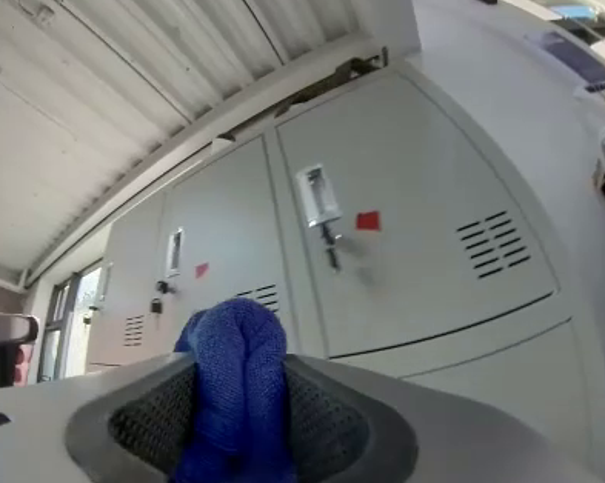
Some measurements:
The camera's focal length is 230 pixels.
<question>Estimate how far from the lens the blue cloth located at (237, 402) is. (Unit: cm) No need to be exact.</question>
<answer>8 cm.</answer>
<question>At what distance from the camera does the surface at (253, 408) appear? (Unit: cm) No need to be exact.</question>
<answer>8 cm.</answer>
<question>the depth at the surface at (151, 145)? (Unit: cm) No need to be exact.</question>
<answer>143 cm.</answer>
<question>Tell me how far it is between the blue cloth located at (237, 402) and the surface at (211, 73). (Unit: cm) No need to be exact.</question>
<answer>162 cm.</answer>
